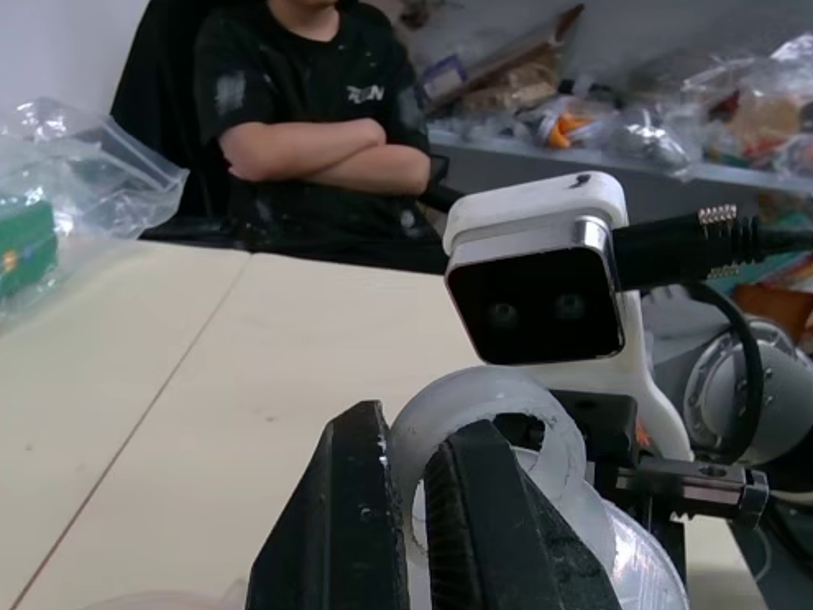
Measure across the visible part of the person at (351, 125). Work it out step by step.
Physical span ≈ 32.9 cm
Opposite edges: (220, 145), (422, 115)
Span in pixels = √((422 − 220)² + (145 − 115)²) = 204 px
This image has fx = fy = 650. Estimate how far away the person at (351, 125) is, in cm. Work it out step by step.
Depth = focal length × physical span / span in pixels = 650 × 32.9 / 204 = 104.8 cm
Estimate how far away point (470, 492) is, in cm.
7.3
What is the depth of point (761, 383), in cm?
24.6
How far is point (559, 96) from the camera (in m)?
1.466
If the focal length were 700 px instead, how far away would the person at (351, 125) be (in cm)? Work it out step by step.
Depth = focal length × physical span / span in pixels = 700 × 32.9 / 204 = 112.9 cm
